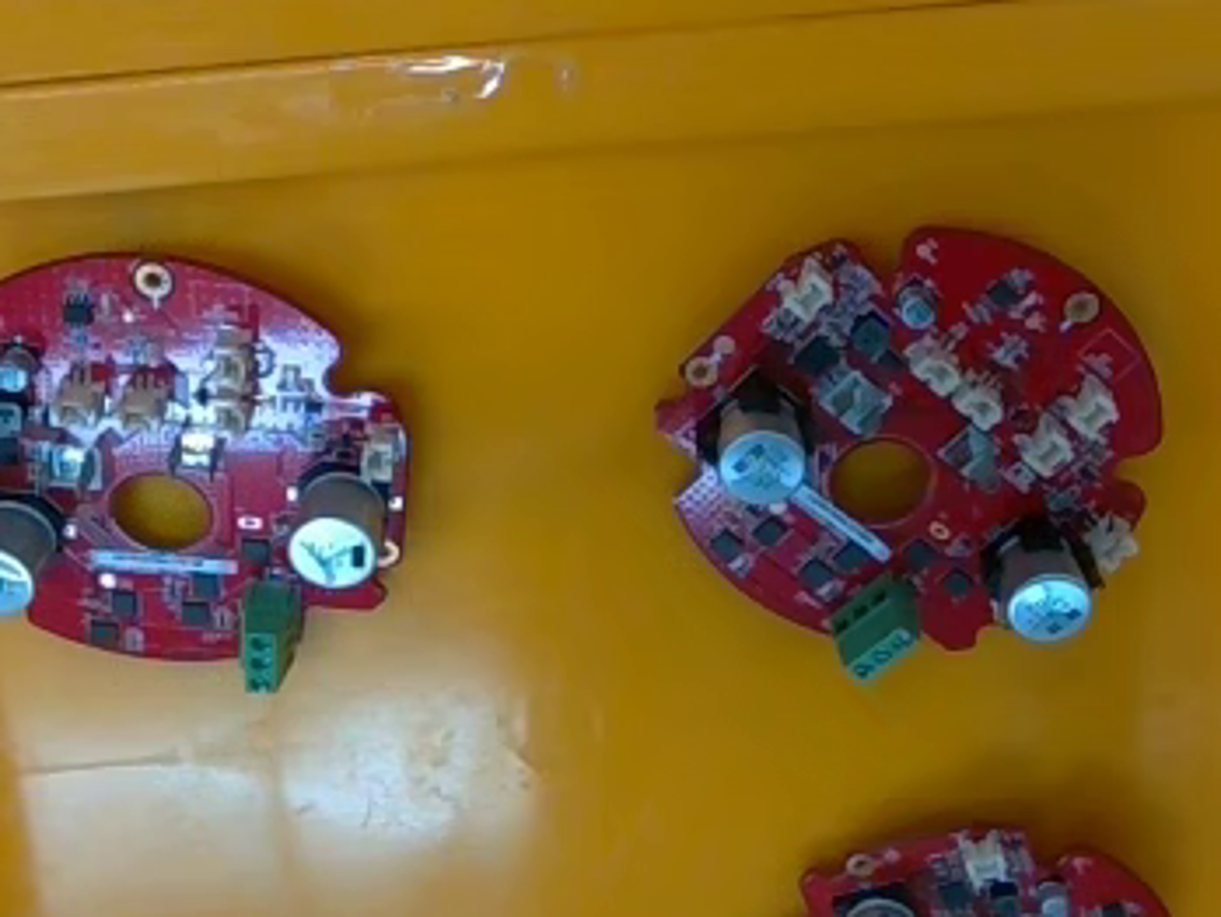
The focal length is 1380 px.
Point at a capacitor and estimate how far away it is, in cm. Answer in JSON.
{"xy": [5, 554], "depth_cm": 24.4}
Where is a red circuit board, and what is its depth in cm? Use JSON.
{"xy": [960, 355], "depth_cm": 25.0}
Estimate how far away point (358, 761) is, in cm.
29.0
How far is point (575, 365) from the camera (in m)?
0.260
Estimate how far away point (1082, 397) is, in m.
0.252
